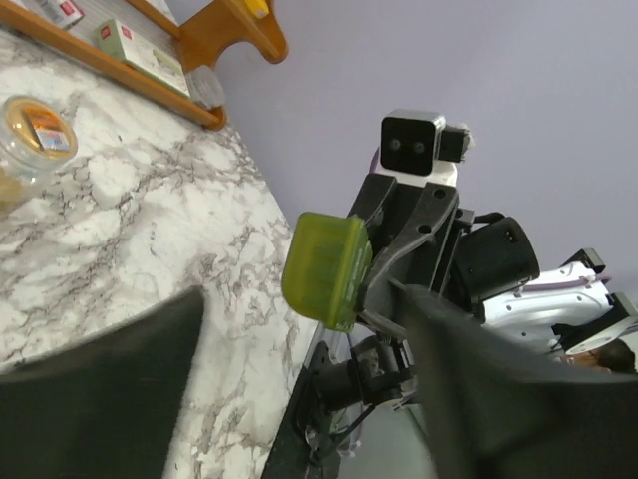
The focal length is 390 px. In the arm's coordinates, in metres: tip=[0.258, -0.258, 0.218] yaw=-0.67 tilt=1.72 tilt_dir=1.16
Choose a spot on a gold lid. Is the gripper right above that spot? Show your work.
Gold lid: pixel (21, 109)
Spot straight below the gripper: (303, 293)
Error right in the picture ~ -0.117 m
Error up in the picture ~ 0.096 m
Picture right, in the arm's axes = (cos(yaw), sin(yaw)) = (cos(-0.67), sin(-0.67)) = (0.784, -0.621)
Picture up, in the arm's axes = (-sin(yaw), cos(yaw)) = (0.621, 0.784)
Move = error right * picture right + error up * picture up = -0.117 * (0.784, -0.621) + 0.096 * (0.621, 0.784) = (-0.032, 0.148) m
New position = tip + move = (0.258, -0.258) + (-0.032, 0.148) = (0.226, -0.110) m
Distance to move = sqrt((-0.032)**2 + 0.148**2) = 0.151 m
Lined up (within 0.02 m)? 0.151 >= 0.02, so no
